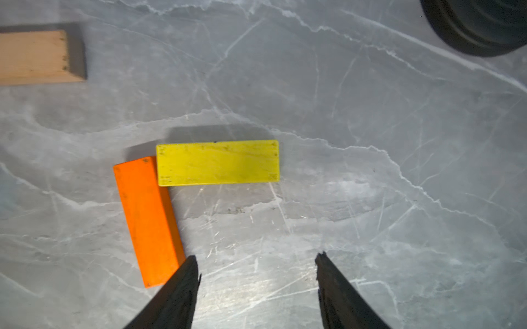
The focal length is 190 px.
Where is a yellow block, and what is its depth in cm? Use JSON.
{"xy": [246, 161], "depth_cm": 13.7}
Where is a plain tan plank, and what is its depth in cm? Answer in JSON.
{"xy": [42, 56], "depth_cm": 13.2}
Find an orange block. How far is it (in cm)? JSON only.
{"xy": [147, 204], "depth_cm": 13.7}
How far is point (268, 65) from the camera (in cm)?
15.2
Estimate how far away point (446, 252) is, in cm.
16.0
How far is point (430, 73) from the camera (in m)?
0.155
